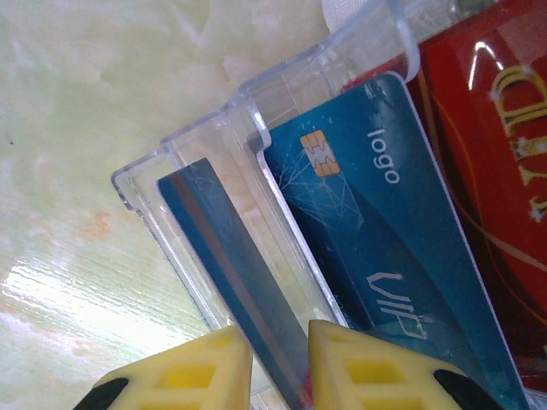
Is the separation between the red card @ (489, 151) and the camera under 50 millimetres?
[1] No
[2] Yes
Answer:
1
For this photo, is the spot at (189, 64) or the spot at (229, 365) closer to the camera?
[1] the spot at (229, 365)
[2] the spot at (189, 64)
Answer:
1
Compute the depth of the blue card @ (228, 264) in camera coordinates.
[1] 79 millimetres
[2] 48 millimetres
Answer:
1
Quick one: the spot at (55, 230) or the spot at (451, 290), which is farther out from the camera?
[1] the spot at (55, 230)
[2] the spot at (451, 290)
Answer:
1
